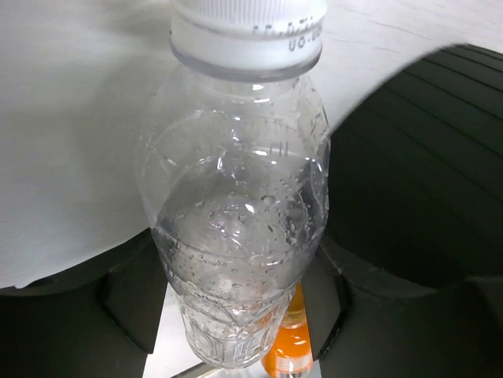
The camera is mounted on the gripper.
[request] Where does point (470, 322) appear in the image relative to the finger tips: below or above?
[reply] below
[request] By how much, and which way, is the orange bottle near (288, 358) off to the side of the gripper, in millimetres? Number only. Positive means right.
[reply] 49
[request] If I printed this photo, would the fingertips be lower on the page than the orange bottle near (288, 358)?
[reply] no
